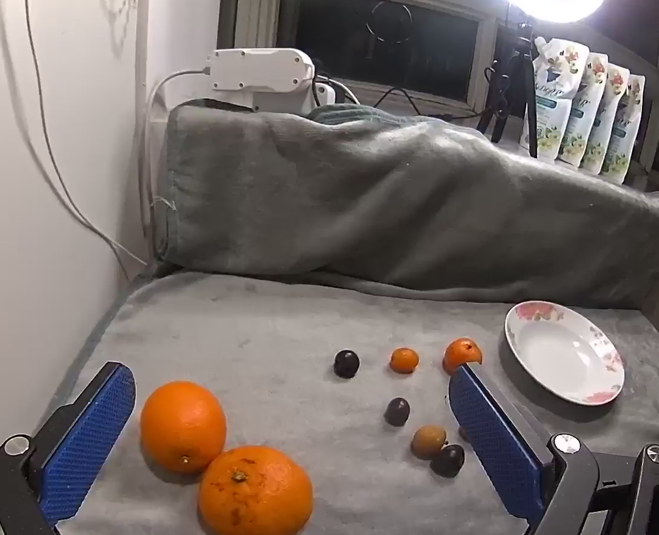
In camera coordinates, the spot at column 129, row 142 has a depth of 374 mm.
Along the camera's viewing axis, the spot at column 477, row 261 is 468 mm out.
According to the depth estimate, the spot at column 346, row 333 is 404 mm from the camera.
